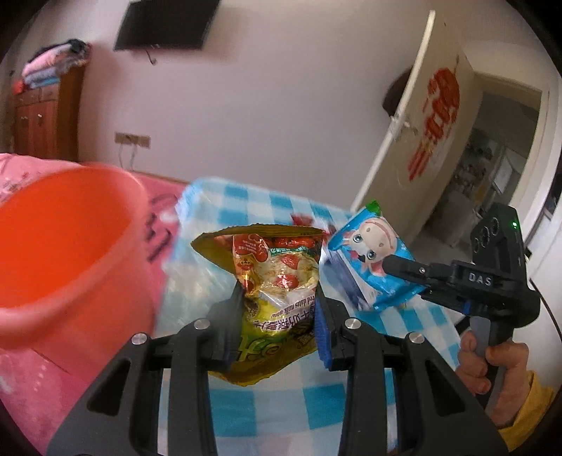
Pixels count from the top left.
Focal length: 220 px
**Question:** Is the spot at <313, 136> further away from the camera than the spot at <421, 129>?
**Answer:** Yes

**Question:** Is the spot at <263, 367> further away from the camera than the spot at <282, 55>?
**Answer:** No

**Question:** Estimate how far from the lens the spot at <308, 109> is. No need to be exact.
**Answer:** 130 cm

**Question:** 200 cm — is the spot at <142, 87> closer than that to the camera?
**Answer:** Yes

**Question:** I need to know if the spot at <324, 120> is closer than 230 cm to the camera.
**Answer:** Yes

